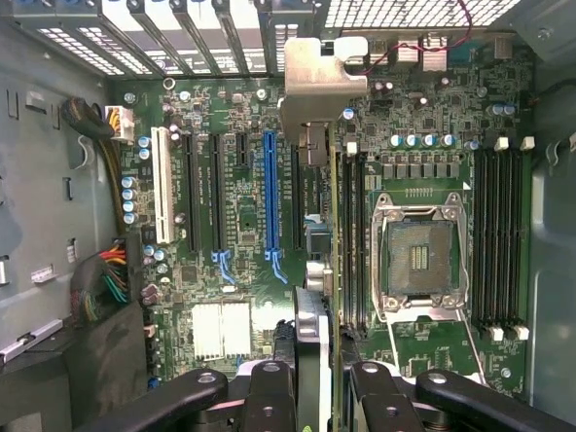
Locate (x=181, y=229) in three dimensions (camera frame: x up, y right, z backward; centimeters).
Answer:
(-1.0, -8.2, -29.8)

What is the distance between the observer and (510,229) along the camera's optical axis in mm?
300

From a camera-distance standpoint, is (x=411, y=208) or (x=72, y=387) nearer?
(x=72, y=387)

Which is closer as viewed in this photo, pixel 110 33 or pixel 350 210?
pixel 110 33

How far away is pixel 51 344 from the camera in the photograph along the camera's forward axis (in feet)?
0.65

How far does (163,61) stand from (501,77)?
252mm

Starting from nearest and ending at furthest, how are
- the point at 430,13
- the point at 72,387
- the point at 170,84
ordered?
the point at 72,387 → the point at 430,13 → the point at 170,84

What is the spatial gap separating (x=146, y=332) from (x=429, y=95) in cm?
28.8

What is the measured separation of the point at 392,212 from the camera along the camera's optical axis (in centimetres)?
29.5

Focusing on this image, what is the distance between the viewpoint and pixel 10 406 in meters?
0.17

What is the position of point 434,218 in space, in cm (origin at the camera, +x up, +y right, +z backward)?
(-0.2, 11.5, -29.9)

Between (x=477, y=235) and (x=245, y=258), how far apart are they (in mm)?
183

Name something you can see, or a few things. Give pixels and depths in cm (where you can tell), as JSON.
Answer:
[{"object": "gpu", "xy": [313, 318]}, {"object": "open processor socket", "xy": [417, 255], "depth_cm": 30.1}, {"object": "silver end bracket", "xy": [320, 75]}, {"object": "green motherboard", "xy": [237, 226], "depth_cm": 30.0}]

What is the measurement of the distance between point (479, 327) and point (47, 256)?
12.03 inches

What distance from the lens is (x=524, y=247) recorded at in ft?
0.99

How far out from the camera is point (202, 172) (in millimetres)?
296

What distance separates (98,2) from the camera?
182 millimetres

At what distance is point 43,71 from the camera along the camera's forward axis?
0.22 metres
